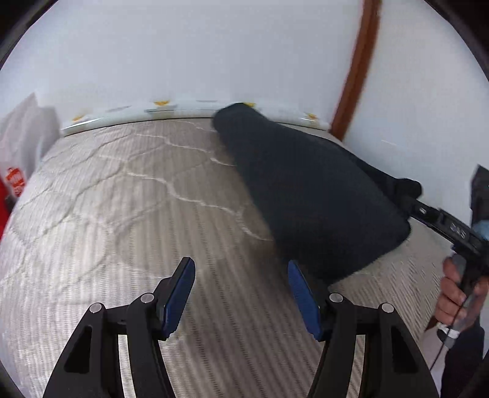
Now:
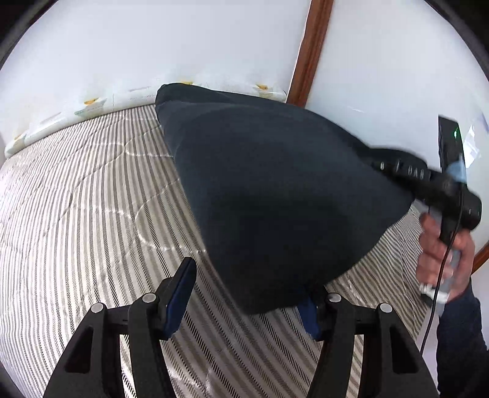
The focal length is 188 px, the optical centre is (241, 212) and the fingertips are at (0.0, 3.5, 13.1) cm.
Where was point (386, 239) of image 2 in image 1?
[403, 267]
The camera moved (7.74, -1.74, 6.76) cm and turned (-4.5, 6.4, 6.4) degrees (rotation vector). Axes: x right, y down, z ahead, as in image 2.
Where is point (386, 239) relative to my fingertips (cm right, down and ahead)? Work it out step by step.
Same point in image 1: (403, 267)
Lens distortion: too large to triangulate
Depth ≈ 20.4 cm
Right of the camera ≈ 20.3 cm
Down from the camera ≈ 3.8 cm
Offset = (right, down, depth) - fingertips = (20.3, 3.8, 20.4) - (0.0, 3.5, 13.1) = (20.3, 0.3, 7.3) cm
Between the fingers? no
